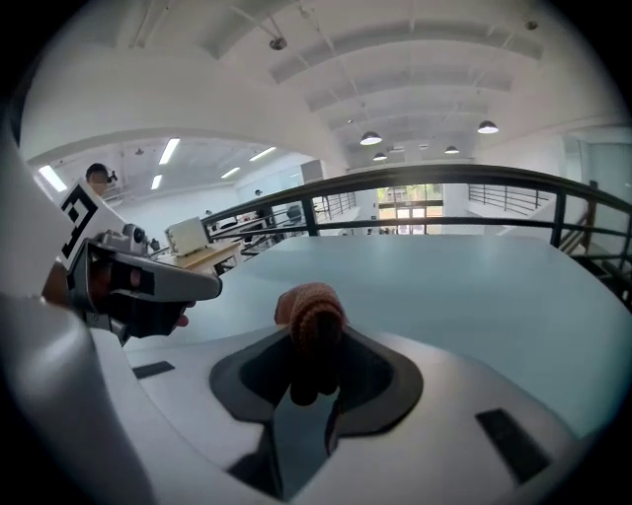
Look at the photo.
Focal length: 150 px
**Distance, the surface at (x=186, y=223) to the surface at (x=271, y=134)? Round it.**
243 cm

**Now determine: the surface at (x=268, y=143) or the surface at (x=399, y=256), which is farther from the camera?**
the surface at (x=268, y=143)

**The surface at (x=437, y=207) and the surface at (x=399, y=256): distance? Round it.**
702 cm

